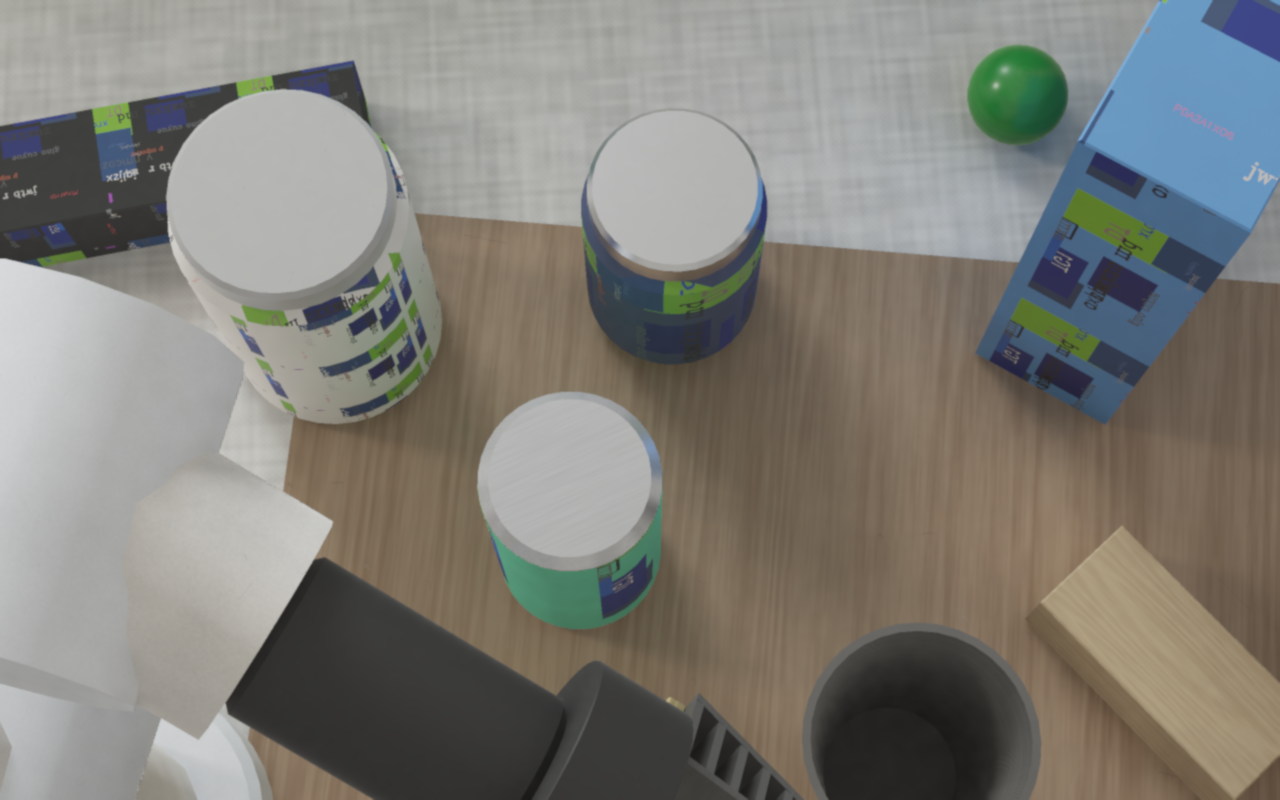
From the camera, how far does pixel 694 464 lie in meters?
0.87

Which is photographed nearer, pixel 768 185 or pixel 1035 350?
pixel 1035 350

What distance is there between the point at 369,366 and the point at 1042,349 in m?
0.27

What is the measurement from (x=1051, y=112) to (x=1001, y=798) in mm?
296

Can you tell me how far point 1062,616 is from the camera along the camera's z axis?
2.666ft

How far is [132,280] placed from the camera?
893 millimetres

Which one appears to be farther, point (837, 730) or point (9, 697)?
point (837, 730)

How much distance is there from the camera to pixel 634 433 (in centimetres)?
74.5

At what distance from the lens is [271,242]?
28.92 inches

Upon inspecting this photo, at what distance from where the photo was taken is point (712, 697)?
2.758ft

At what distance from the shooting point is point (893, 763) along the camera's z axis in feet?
2.72

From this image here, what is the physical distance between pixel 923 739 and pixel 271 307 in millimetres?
310

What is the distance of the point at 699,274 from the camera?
0.78 m

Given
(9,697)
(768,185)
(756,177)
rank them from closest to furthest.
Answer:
(9,697), (756,177), (768,185)

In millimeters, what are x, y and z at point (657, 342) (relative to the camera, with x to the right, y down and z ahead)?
(7, -23, 848)

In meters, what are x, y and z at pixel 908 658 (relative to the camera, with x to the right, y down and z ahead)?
(0.099, 0.096, 0.772)

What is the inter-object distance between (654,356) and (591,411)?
0.12 metres
